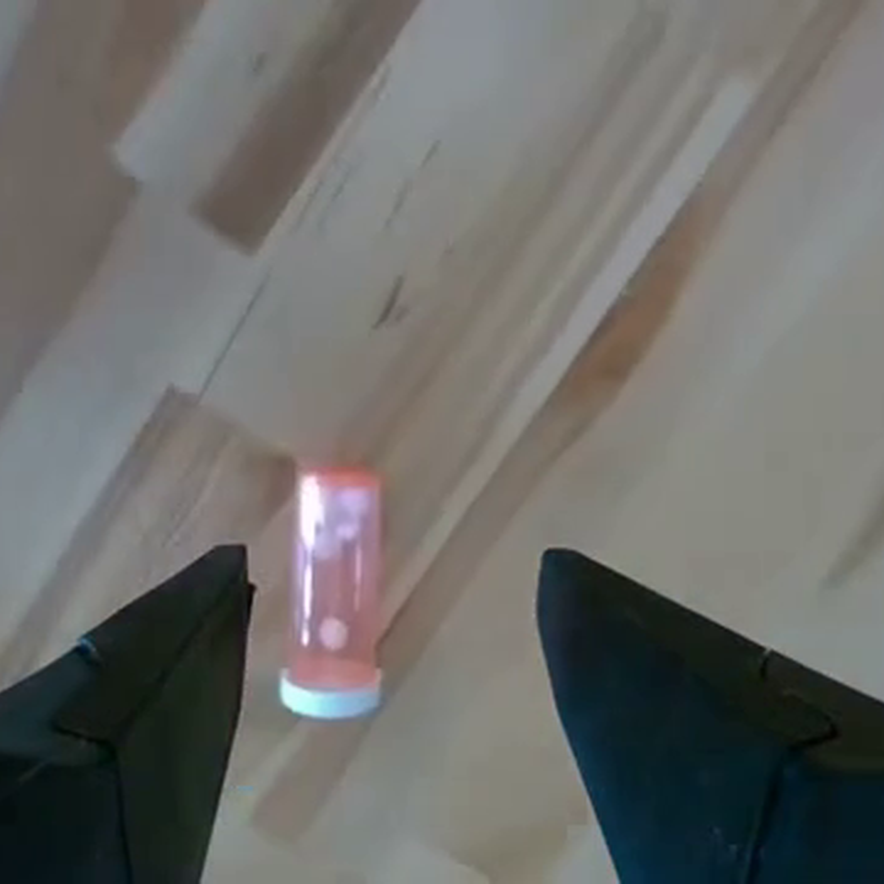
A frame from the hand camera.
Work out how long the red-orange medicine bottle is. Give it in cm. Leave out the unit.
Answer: 6.9
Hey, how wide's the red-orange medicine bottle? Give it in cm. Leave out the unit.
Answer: 2.4
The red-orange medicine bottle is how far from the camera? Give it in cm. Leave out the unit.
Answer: 22.1
